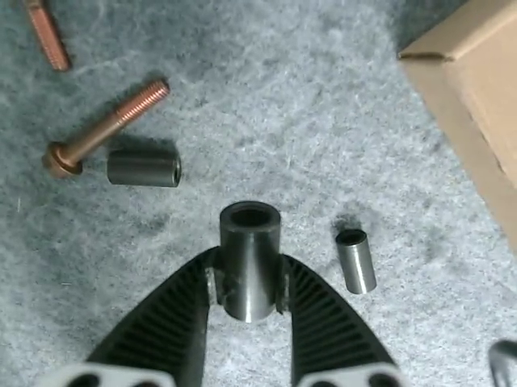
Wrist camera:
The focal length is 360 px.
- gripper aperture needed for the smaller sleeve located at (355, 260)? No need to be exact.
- 17 millimetres
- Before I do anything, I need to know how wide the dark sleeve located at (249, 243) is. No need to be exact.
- 21 millimetres
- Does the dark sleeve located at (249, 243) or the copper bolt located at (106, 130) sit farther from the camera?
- The copper bolt
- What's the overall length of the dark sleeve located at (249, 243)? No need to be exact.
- 39 millimetres
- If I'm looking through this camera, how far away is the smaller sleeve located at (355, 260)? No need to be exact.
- 201 millimetres
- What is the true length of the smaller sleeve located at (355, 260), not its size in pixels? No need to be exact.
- 37 millimetres
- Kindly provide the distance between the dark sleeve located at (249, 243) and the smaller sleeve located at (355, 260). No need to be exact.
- 111 millimetres
